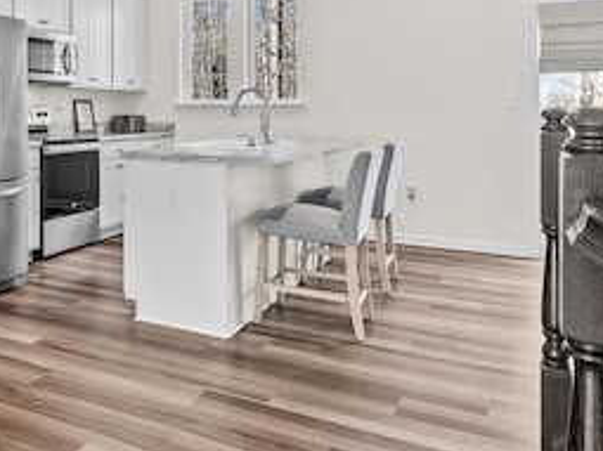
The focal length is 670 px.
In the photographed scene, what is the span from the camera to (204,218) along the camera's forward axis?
134 inches

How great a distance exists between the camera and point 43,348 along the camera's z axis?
310 centimetres

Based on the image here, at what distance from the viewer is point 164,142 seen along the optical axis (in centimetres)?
633

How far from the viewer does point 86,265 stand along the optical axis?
4757 mm

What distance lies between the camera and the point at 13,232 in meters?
3.91

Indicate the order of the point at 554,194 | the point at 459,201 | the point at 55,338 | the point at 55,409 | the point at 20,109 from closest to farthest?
1. the point at 554,194
2. the point at 55,409
3. the point at 55,338
4. the point at 20,109
5. the point at 459,201

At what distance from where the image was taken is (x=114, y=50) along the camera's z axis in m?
5.96

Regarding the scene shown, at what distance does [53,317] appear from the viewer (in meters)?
3.54

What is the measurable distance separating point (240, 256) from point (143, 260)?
524 mm

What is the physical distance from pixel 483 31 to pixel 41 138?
357 centimetres

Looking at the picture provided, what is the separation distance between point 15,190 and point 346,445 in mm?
2505

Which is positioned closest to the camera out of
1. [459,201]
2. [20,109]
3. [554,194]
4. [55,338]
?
[554,194]

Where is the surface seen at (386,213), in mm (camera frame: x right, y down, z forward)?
(446, -86, 4117)

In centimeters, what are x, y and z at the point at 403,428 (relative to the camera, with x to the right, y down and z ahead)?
(32, 71, 264)

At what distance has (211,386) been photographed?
286cm

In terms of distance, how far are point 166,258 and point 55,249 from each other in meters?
1.86

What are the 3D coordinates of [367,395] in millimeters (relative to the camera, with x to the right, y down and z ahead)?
(223, 660, 2900)

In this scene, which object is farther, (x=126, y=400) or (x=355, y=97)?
(x=355, y=97)

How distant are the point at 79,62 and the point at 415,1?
2.87 meters

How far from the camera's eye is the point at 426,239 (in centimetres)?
603

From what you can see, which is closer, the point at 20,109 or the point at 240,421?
the point at 240,421

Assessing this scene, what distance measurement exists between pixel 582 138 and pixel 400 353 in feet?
8.32

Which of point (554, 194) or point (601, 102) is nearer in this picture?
point (554, 194)
